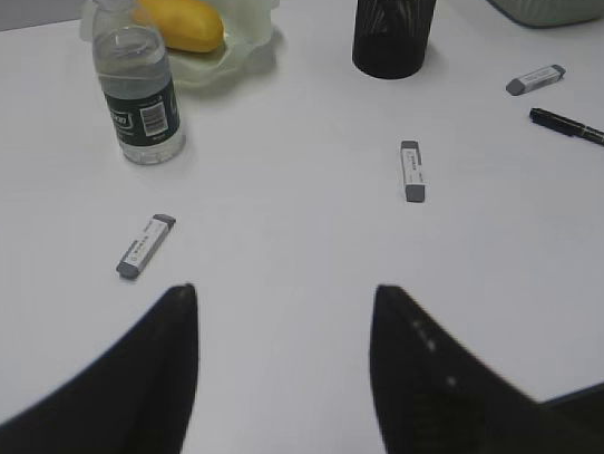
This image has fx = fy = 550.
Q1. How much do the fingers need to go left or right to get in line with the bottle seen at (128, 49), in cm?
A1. left: 11.5

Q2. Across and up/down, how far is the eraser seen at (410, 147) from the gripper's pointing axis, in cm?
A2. right: 12.2, down: 8.1

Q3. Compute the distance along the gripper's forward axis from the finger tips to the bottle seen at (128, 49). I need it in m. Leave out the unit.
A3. 0.331

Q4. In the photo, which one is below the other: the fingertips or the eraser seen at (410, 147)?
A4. the fingertips

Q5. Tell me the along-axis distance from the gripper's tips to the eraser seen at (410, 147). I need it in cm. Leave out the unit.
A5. 37.8

